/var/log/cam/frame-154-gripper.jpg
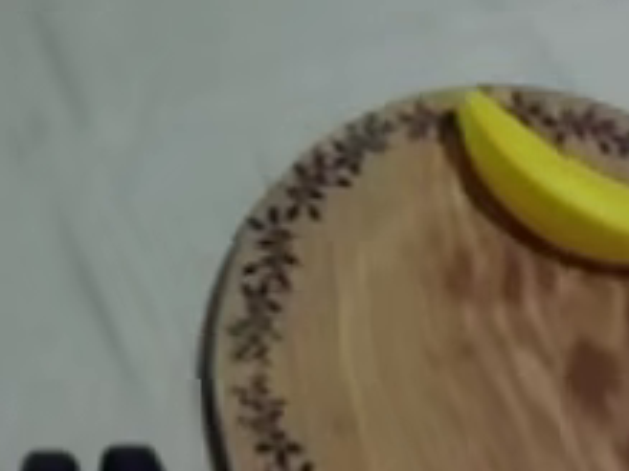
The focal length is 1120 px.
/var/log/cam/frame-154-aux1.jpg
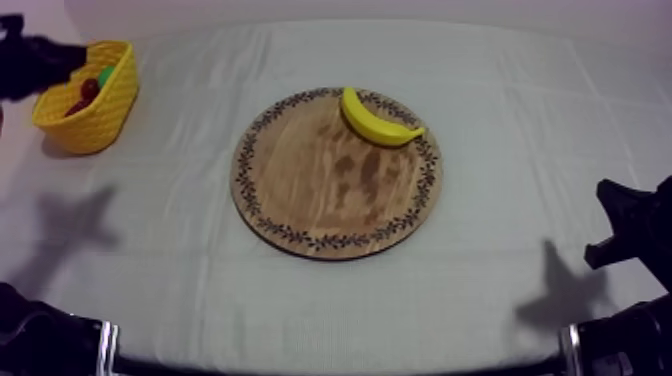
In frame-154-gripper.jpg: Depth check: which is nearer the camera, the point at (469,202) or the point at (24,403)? point at (24,403)
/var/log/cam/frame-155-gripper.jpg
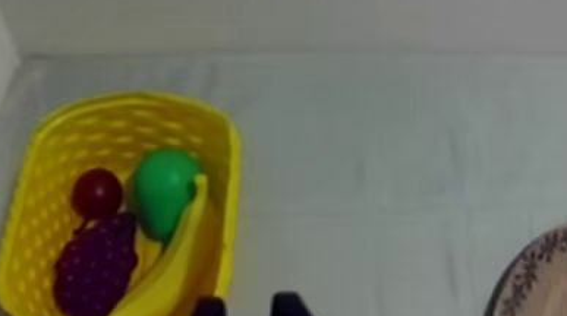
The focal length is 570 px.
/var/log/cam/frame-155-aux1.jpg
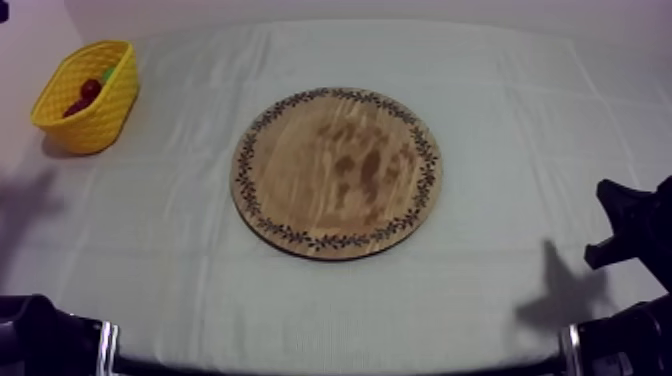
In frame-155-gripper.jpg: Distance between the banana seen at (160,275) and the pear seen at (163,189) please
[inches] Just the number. 3.1
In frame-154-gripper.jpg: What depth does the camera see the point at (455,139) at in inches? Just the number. 21.1
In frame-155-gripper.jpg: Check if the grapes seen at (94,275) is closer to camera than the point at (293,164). yep
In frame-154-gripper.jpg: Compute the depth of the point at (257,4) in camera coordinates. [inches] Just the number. 22.7
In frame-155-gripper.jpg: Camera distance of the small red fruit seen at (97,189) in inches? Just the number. 20.3
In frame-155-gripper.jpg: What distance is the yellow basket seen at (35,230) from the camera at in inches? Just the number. 17.9
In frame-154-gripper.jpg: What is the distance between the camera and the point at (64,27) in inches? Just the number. 21.8
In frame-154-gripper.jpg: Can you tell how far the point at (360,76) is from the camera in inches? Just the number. 22.0
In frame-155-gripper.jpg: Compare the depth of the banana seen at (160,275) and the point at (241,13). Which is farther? point at (241,13)
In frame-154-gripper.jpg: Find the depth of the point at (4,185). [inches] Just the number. 19.7
